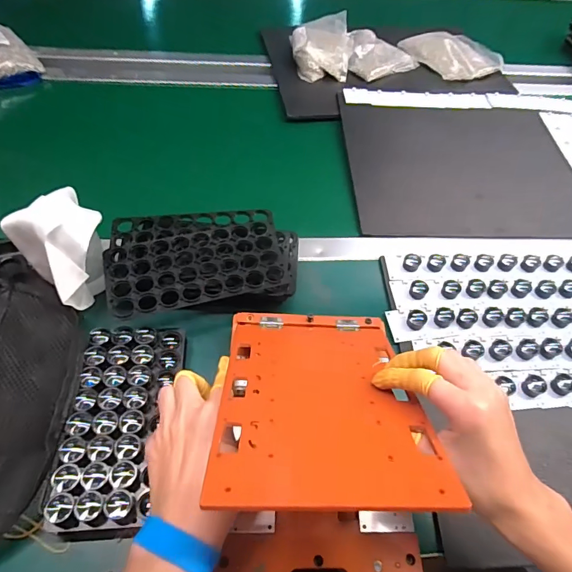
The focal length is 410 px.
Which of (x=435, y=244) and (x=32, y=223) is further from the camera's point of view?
(x=435, y=244)

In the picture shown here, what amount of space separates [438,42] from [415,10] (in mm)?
545

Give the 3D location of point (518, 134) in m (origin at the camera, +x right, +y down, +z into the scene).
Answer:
(0.420, -0.273, 0.749)

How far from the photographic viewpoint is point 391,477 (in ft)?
0.852

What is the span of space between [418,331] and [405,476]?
0.843 ft

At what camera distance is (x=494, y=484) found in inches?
10.97

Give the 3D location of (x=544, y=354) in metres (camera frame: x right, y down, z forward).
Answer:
(0.304, 0.081, 0.475)

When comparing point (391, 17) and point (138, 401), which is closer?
point (138, 401)

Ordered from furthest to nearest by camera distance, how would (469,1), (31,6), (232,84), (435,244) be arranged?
(469,1)
(31,6)
(232,84)
(435,244)

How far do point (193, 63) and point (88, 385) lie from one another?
0.672m

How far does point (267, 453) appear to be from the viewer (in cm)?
27.1

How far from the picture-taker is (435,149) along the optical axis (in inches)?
28.60

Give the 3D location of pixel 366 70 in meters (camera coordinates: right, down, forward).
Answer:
(0.161, -0.427, 0.835)

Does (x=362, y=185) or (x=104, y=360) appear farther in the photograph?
(x=362, y=185)

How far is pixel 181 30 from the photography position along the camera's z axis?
49.79 inches

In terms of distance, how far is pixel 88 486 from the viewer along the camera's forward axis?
353mm

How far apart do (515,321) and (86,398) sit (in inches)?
19.14

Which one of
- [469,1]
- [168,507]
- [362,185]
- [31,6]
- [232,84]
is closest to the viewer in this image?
[168,507]

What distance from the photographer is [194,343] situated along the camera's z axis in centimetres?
48.4

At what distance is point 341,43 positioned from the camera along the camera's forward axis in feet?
2.740

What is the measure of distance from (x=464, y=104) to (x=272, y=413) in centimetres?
74.0

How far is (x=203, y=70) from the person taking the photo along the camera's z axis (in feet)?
2.715

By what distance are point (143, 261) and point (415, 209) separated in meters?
0.398
